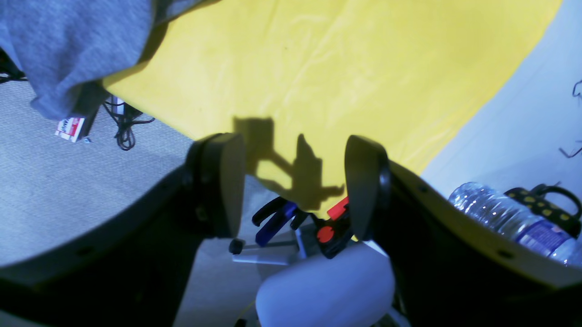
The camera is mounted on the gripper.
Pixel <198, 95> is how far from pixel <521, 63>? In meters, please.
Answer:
0.375
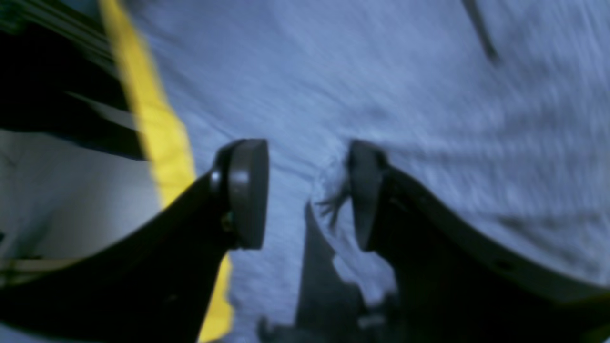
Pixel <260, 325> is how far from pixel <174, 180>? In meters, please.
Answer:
0.154
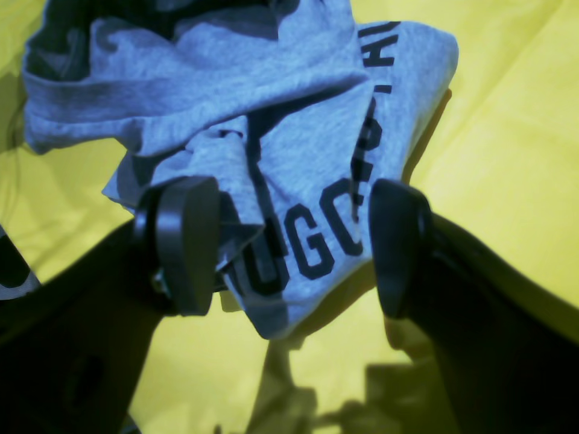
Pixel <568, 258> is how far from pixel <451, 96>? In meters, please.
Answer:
0.121
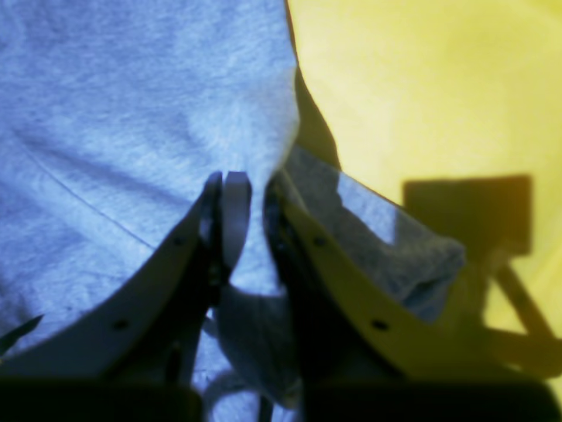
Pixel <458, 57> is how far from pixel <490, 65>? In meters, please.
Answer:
0.012
